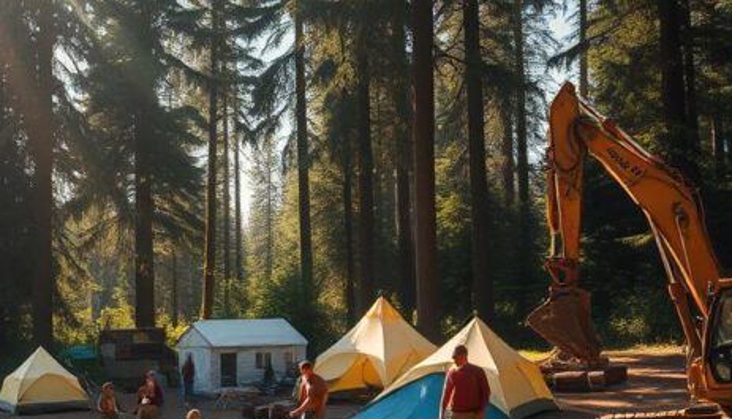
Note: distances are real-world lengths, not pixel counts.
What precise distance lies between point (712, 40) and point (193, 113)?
18.1 m

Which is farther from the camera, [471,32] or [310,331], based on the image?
[310,331]

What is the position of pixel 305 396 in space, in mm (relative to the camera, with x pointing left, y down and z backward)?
(857, 2644, -12026)

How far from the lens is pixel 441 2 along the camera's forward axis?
24345mm

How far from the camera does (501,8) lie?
2831cm

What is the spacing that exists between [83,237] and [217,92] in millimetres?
7821

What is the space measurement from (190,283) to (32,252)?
4000cm

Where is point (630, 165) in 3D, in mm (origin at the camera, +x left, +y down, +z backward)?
(-3632, -582, -12318)

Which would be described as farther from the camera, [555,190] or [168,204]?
[168,204]

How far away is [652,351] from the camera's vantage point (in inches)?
1002

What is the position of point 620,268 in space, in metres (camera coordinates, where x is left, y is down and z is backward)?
(-9.18, 2.19, -31.91)

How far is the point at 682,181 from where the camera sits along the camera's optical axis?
1182cm

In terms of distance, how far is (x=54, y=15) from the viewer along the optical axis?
28.7 metres

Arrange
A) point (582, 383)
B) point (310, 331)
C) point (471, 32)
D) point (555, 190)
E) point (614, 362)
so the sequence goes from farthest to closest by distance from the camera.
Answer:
point (310, 331)
point (471, 32)
point (614, 362)
point (582, 383)
point (555, 190)

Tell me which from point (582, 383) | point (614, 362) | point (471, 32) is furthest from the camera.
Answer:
point (471, 32)

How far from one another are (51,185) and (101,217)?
8.99ft

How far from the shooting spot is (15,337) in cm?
3363

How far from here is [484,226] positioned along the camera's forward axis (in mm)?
25340

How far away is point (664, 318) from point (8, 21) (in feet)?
76.8

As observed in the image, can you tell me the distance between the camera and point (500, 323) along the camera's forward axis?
1263 inches

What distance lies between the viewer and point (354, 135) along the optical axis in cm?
3146

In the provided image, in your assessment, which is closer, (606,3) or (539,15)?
(606,3)

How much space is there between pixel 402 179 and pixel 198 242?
8451 mm
